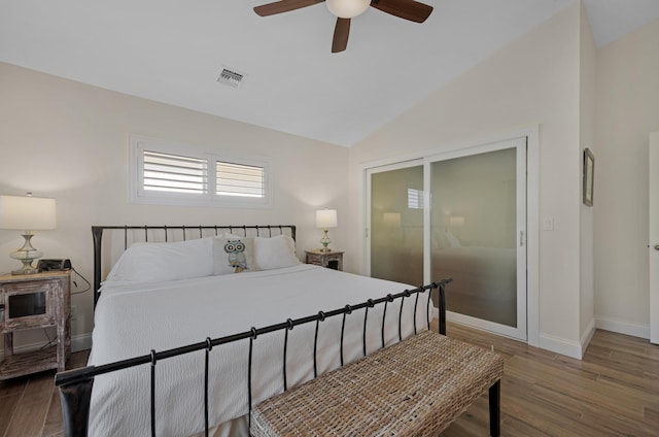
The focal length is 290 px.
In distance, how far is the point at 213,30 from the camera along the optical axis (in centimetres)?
228

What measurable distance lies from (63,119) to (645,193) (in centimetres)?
556

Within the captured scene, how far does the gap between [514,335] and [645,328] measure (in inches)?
51.0

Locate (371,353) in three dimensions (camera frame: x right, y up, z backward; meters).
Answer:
(0.24, -0.77, -1.67)

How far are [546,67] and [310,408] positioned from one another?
133 inches

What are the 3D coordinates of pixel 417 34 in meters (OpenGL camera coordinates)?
(0.81, 1.70, -2.68)

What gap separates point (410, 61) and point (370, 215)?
2.15m

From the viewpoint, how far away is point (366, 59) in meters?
2.89

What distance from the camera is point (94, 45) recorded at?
2.28 metres

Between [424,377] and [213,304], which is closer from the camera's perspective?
[424,377]

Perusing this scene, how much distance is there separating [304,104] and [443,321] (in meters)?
2.73

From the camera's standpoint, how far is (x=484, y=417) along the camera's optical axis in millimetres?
1767

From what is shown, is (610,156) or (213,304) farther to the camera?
(610,156)

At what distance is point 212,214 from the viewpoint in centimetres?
333

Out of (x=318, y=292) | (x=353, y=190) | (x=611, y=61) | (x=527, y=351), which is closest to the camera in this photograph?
(x=318, y=292)

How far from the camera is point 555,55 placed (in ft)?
8.62

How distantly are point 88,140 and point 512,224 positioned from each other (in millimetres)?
4137

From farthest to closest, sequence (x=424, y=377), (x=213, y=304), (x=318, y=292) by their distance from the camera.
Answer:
1. (x=318, y=292)
2. (x=213, y=304)
3. (x=424, y=377)

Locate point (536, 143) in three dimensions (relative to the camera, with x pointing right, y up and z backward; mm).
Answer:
(1940, 698, -2711)

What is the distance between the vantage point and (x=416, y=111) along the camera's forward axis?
378cm

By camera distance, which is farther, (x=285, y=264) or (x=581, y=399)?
(x=285, y=264)

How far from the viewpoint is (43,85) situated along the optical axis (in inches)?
97.8

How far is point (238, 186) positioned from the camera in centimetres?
355
